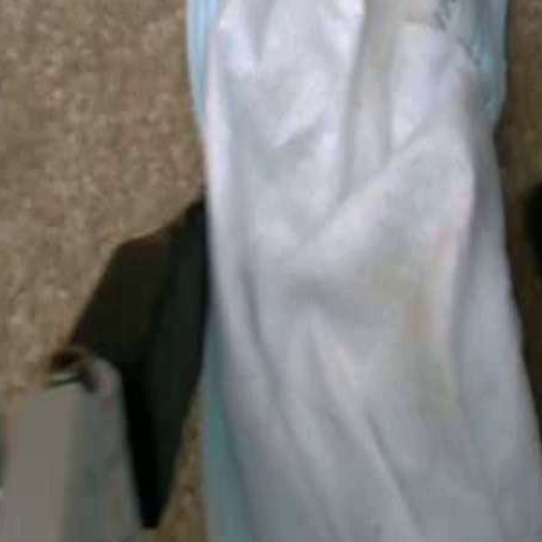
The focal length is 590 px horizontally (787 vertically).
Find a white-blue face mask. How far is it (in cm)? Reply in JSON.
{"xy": [374, 476], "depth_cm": 10.4}
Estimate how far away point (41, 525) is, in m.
0.061
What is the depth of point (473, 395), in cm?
10.3
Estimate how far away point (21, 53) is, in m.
0.140
